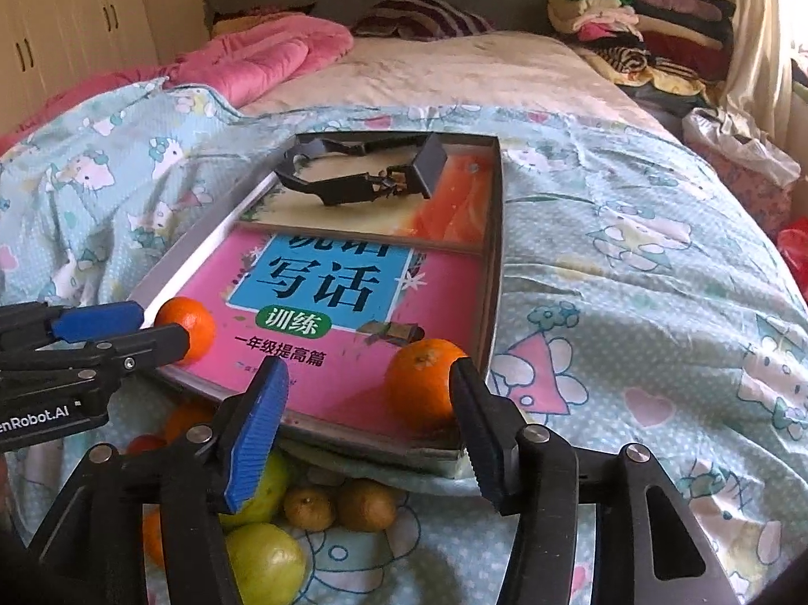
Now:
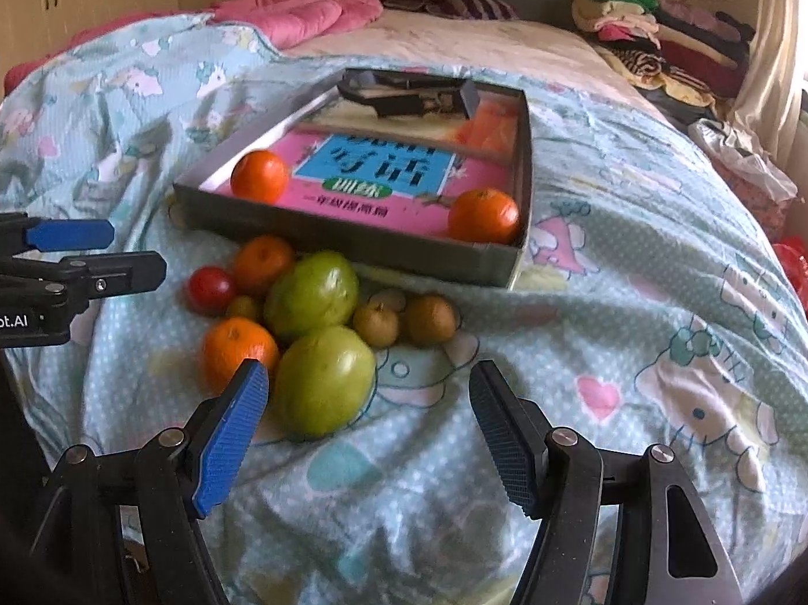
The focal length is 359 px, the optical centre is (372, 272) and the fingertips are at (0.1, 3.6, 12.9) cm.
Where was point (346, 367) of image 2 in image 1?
[269, 573]
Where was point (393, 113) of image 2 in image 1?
[340, 200]
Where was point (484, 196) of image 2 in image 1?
[422, 363]
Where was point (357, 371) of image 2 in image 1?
[283, 575]
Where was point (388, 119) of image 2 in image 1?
[337, 207]
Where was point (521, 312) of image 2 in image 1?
[471, 499]
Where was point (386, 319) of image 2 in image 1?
[317, 510]
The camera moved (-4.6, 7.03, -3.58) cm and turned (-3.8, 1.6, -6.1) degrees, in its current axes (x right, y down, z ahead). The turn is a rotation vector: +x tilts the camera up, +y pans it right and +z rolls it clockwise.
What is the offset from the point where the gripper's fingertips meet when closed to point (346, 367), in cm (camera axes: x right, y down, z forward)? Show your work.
In image 1: (269, 573)
Lens distortion: too large to triangulate
Estimated depth ≈ 14.2 cm
Right of the camera ≈ -1.1 cm
Down from the camera ≈ 3.9 cm
Offset = (right, down, depth) - fingertips = (-1.1, 3.9, 14.2) - (0.1, 3.6, 12.9) = (-1.2, 0.3, 1.3) cm
Between the fingers? maybe
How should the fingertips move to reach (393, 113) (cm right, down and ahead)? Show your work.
In image 1: (340, 200)
Lens distortion: too large to triangulate
Estimated depth ≈ 31.4 cm
Right of the camera ≈ 2.0 cm
Down from the camera ≈ -15.0 cm
Offset = (right, down, depth) - fingertips = (2.0, -15.0, 31.4) - (0.1, 3.6, 12.9) = (1.9, -18.6, 18.5) cm
Between the fingers? no
